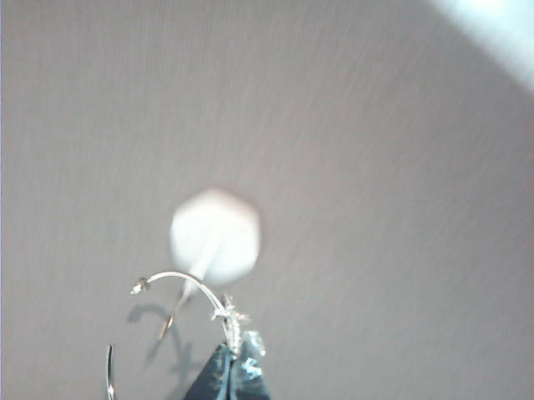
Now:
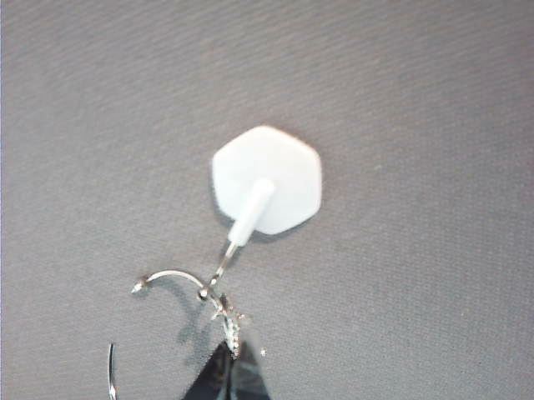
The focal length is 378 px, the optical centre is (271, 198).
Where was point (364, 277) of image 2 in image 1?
[291, 312]
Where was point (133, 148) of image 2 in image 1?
[110, 204]
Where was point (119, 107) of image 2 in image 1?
[100, 173]
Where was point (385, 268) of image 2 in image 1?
[307, 307]
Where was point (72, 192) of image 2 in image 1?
[60, 232]
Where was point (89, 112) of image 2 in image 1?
[75, 175]
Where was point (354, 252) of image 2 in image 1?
[283, 293]
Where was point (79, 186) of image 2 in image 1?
[66, 228]
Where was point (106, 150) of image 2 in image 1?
[88, 203]
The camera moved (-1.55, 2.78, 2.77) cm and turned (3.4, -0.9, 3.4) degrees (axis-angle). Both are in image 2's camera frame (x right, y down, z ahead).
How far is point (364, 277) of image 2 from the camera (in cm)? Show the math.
Same point in image 1: (291, 312)
Lens distortion: small
With the camera's turn undone = (291, 312) rotated by (-3.4, 0.9, -3.4) degrees = (305, 335)
Shift in x = 305 - 364 = -59 px
Pixels from centre = 305 - 271 = 34 px
Depth = (focal length * move right - pixels from centre * move ahead) / shift = (378 * (-1.55) - 34 * 2.77) / (-59) = (-585.9 - 94.18) / (-59) = -680.08 / (-59) = 11.5 cm
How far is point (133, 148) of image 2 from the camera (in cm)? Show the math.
Same point in image 1: (110, 204)
Lens distortion: small
With the camera's turn undone = (110, 204) rotated by (-3.4, 0.9, -3.4) degrees = (118, 236)
Shift in y = 236 - 148 = 88 px
Pixels from centre = 236 - 198 = 38 px
Depth = (focal length * move down - pixels from centre * move ahead) / shift = (378 * 2.78 - 38 * 2.77) / 88 = (1050.84 - 105.26) / 88 = 945.58 / 88 = 10.7 cm
